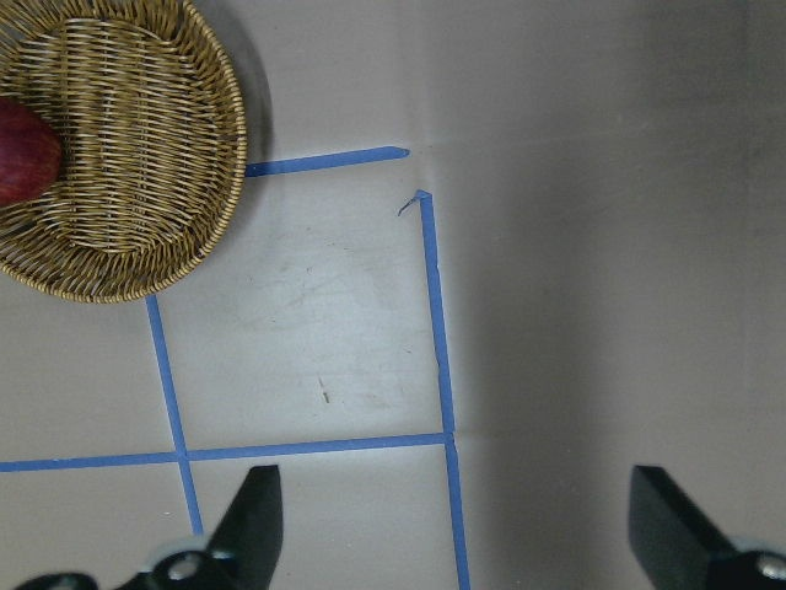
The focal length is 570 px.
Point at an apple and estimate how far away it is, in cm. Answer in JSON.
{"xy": [31, 153], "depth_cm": 40.5}
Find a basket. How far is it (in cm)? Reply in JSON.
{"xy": [129, 79], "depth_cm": 43.4}
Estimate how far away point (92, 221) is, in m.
0.460
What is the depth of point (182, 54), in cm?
42.5
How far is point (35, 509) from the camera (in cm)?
53.7
